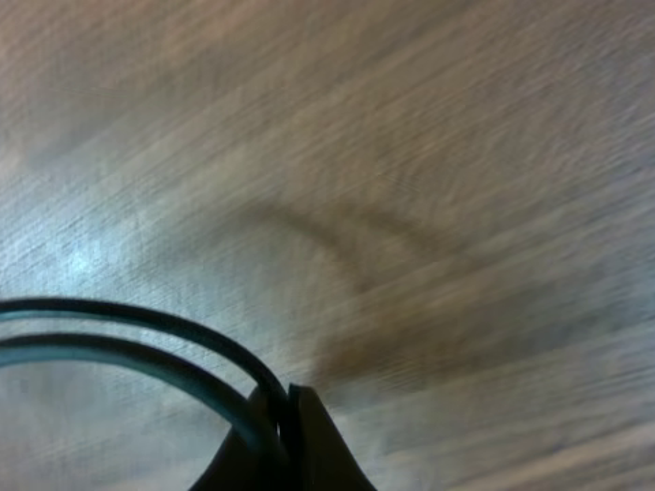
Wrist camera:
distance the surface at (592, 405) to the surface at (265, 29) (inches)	4
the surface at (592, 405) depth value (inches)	4
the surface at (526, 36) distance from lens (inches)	4
